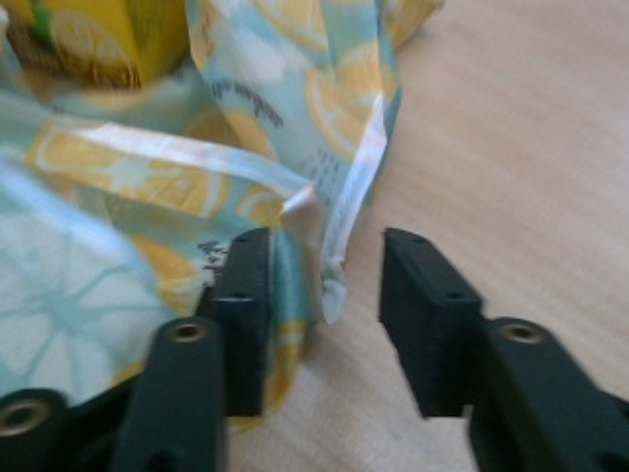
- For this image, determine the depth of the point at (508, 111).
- 20.0 cm
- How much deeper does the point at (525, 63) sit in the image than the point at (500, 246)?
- 5.9 cm
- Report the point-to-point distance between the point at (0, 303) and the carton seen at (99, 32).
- 10.8 cm
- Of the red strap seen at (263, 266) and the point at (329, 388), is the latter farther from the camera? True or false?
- not in this picture
